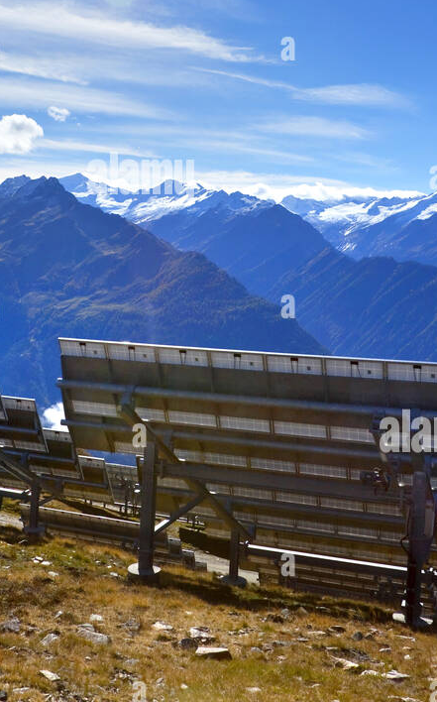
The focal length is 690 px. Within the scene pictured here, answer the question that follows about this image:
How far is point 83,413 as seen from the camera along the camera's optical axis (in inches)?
1433

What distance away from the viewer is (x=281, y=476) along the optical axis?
35522 millimetres

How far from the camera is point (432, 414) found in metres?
30.6

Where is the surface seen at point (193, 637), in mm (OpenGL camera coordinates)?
(-970, -9333, -25044)

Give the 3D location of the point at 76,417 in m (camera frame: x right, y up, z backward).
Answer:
(-7.59, -3.50, -37.07)

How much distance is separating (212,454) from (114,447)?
5.18 m

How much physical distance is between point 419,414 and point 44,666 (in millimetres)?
18303

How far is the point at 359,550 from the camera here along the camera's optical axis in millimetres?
42879

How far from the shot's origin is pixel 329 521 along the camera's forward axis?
40.1 meters

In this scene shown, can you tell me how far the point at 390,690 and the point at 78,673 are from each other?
894cm

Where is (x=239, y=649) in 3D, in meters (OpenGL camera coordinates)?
(0.52, -9.49, -24.64)

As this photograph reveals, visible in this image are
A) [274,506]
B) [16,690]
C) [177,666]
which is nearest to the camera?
[16,690]

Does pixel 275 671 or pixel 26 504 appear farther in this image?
pixel 26 504

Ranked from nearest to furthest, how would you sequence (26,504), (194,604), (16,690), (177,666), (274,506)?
(16,690), (177,666), (194,604), (274,506), (26,504)

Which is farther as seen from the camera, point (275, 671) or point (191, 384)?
point (191, 384)

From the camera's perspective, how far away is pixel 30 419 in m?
43.4

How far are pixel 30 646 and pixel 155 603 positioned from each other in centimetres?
1097

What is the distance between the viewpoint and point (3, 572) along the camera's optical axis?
31131 mm

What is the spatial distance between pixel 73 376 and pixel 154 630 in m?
13.6

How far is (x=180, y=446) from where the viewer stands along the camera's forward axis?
36564 millimetres

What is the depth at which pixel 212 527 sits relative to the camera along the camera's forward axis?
50.7 m

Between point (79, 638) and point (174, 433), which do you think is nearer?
point (79, 638)

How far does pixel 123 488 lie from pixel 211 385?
2170cm
